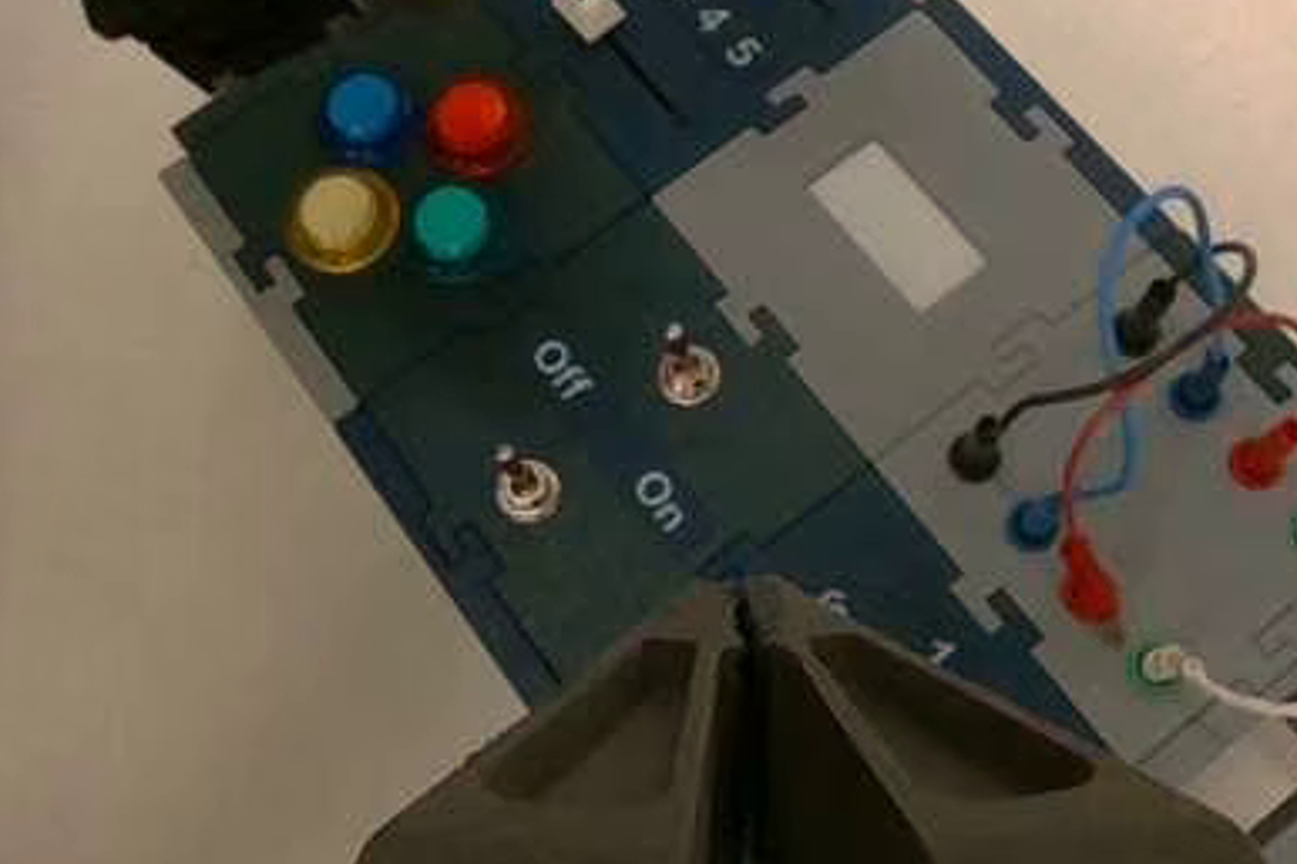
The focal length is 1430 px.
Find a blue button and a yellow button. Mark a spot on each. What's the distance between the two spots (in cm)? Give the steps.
Blue button: at (367, 112), depth ≈ 41.2 cm
Yellow button: at (347, 206), depth ≈ 40.4 cm
Offset across the image ≈ 2.9 cm
Depth offset = 41.2 − 40.4 = 0.8 cm
Distance = √(offset across the image² + depth offset²) = √(2.9² + 0.8²) = 3.0 cm
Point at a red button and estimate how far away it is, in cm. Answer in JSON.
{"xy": [475, 112], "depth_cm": 40.9}
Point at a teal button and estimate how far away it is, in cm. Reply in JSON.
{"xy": [455, 213], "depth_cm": 40.0}
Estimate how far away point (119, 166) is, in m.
0.52
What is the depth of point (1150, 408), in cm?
37.5
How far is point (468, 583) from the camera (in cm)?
37.7
